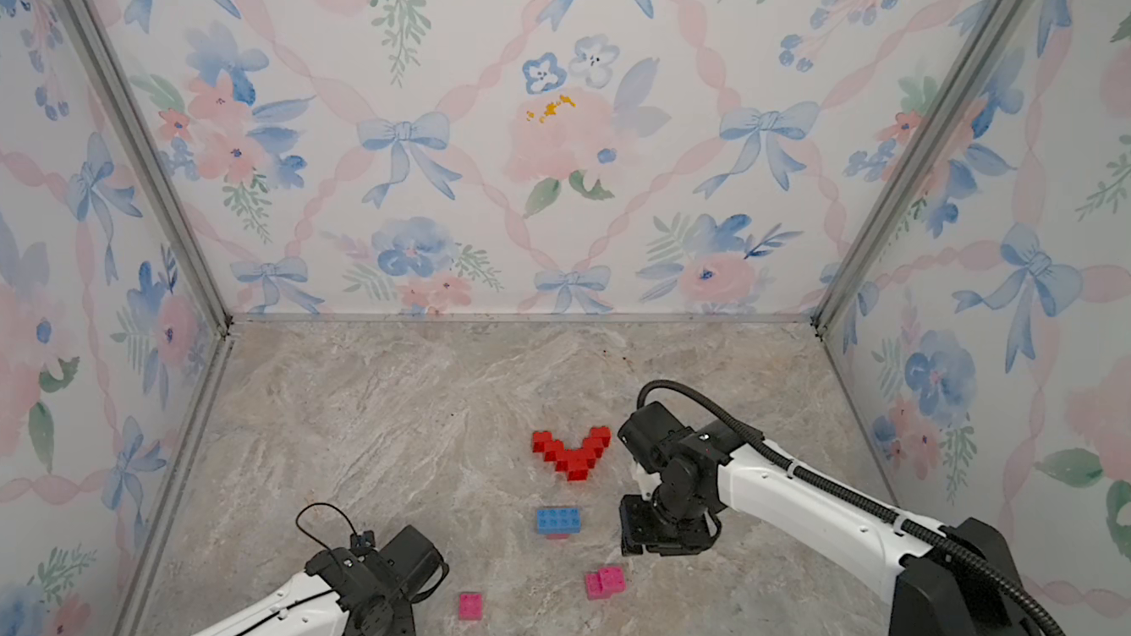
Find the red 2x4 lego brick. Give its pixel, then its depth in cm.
(568, 458), 100.9 cm
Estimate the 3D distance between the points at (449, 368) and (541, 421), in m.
0.203
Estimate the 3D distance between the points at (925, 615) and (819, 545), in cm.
10.1
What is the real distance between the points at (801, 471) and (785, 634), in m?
0.428
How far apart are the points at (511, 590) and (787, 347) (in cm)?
71.4
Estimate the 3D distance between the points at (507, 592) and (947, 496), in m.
0.671
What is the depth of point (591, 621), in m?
0.873
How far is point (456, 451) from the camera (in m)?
1.044
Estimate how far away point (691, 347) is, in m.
1.197
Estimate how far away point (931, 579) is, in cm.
44.3
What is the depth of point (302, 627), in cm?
54.3
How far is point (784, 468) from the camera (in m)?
0.572
